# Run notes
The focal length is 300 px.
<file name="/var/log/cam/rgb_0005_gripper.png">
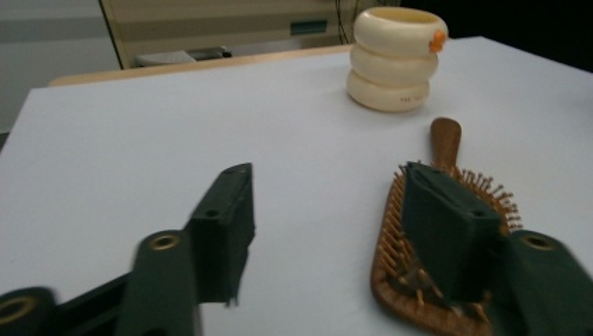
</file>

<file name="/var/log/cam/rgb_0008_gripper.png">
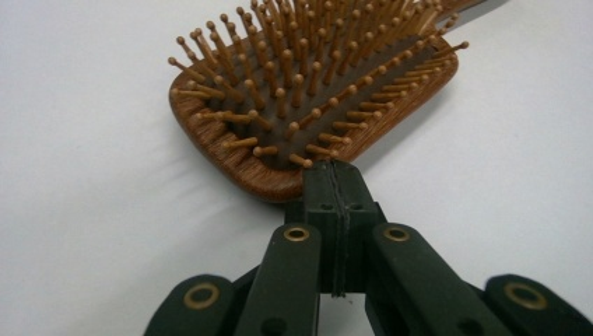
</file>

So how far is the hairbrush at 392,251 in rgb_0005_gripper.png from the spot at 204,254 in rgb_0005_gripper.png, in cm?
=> 14.2
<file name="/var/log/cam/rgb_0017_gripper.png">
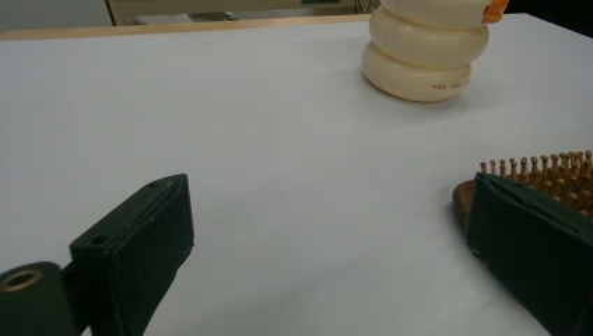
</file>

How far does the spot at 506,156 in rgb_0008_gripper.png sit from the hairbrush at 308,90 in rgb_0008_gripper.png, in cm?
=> 9.6
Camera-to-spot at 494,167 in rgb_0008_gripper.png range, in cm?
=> 13.2
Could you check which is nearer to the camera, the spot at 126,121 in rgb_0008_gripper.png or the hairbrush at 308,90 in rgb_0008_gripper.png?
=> hairbrush at 308,90 in rgb_0008_gripper.png
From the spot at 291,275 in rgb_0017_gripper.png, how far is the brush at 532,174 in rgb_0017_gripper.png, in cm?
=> 15.5
